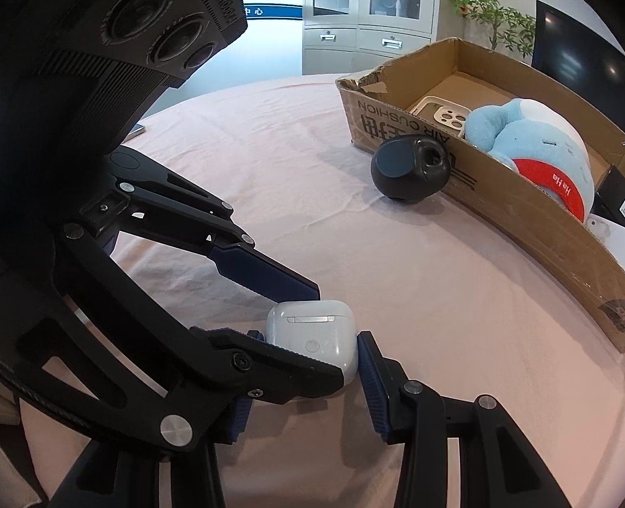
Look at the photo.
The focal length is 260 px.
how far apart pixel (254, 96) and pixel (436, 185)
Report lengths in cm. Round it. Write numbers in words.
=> forty-eight centimetres
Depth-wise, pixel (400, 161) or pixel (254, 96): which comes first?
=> pixel (400, 161)
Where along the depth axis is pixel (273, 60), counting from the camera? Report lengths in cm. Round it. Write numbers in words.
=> one hundred twenty-two centimetres
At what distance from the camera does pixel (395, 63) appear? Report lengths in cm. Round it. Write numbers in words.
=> twenty-three centimetres
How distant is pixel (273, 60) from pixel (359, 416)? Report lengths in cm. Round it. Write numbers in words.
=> one hundred sixty-nine centimetres
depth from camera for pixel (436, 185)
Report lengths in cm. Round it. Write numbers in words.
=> seventeen centimetres
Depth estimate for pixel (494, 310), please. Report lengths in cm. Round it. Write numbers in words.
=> fourteen centimetres
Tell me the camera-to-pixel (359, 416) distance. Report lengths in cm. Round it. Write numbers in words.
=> ten centimetres
